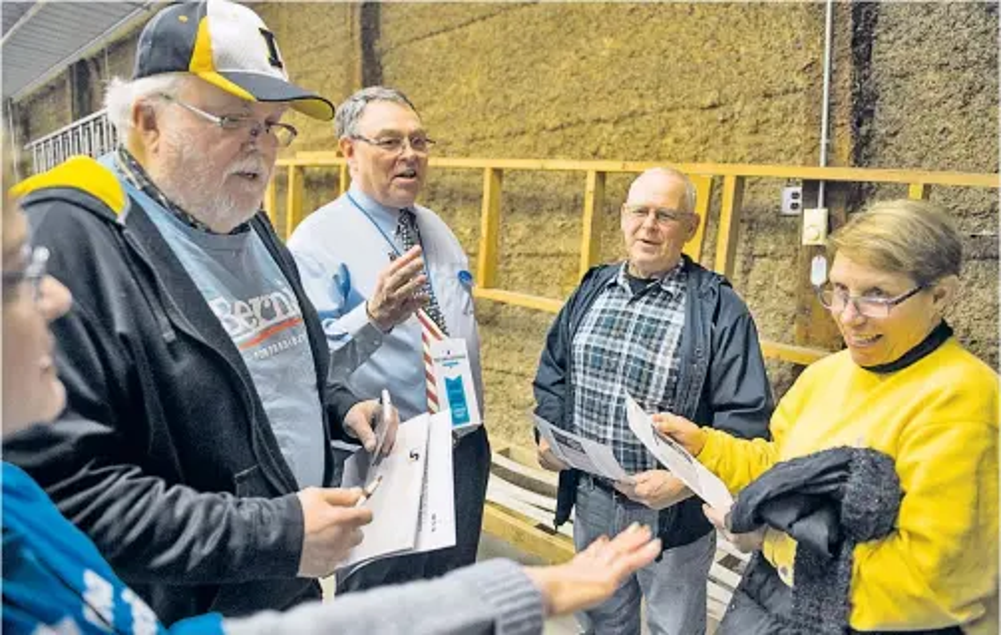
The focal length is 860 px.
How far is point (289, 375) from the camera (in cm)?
114.2
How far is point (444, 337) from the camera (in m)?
1.671
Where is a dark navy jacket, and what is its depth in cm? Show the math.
Location: (699, 389)
Endpoints: (548, 421), (759, 345)
Apparent span = sqrt((759 - 548)**2 + (421 - 345)**2) = 224 px
Physical span ~ 39.9 cm
Depth = focal length * physical span / apparent span = 860 * 39.9 / 224 = 153.2 cm
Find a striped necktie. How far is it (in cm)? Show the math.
Location: (424, 315)
Endpoints: (408, 210), (438, 409)
Apparent span = sqrt((438 - 408)**2 + (409 - 210)**2) = 201 px
Physical span ~ 38.9 cm
Depth = focal length * physical span / apparent span = 860 * 38.9 / 201 = 166.4 cm
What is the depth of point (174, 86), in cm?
108.0
